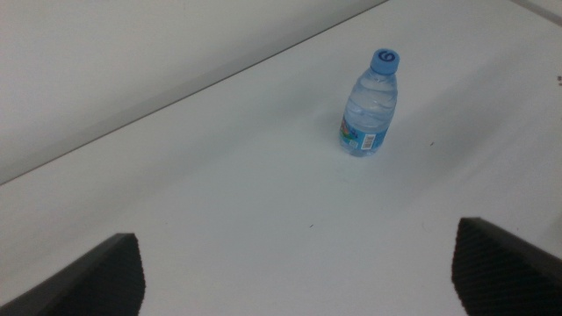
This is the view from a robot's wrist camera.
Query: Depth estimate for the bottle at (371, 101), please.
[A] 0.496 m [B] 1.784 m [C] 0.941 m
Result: A
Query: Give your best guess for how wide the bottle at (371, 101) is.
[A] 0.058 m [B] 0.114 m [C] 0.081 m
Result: A
